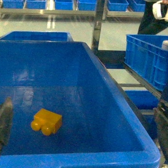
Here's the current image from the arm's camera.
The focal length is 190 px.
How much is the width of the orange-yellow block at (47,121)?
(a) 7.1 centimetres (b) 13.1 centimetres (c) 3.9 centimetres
(a)
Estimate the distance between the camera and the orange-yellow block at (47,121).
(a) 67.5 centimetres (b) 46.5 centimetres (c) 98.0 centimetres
(b)
